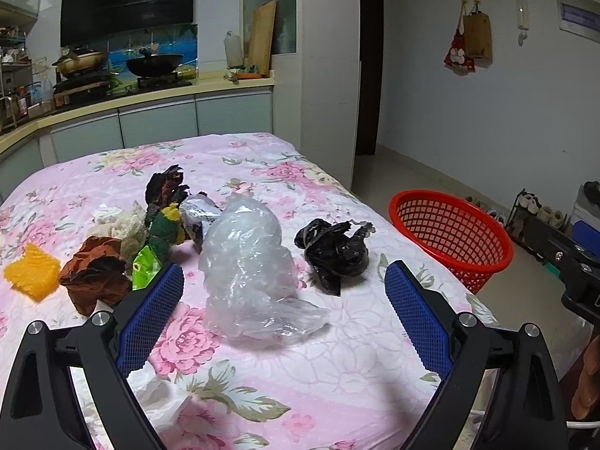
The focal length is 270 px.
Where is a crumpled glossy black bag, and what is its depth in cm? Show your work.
Pixel: (332, 252)
Endpoints: (331, 295), (335, 223)
Span in the image = √((335 − 331)² + (295 − 223)²) = 72 px
Actual span ≈ 6.1 cm
Depth = focal length × actual span ÷ span in the image = 270 × 6.1 ÷ 72 = 22.9 cm
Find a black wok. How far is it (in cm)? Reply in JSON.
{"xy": [154, 65], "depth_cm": 108.9}
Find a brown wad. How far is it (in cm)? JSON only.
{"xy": [96, 273], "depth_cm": 15.2}
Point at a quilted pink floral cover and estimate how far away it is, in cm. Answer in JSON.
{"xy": [240, 372], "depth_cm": 14.4}
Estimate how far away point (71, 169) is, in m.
0.43
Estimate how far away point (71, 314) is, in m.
0.17
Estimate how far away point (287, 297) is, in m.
0.17
